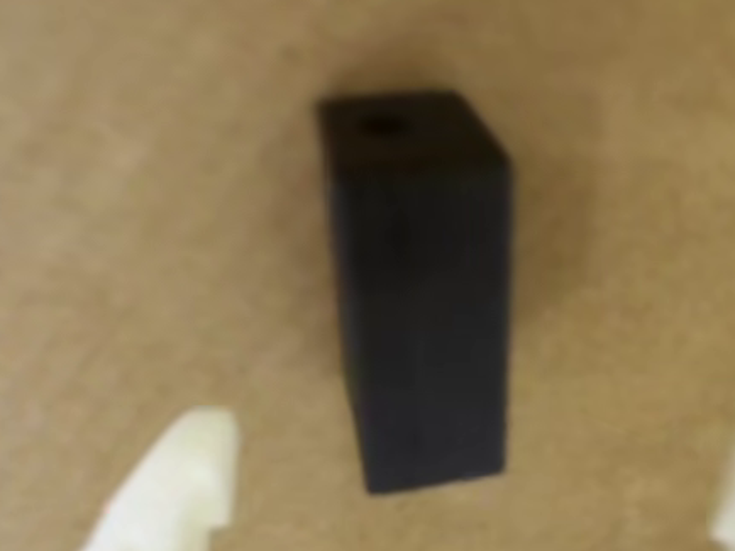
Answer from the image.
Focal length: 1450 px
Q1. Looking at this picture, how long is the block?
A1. Probably 0.04 m.

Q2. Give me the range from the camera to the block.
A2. 0.14 m.

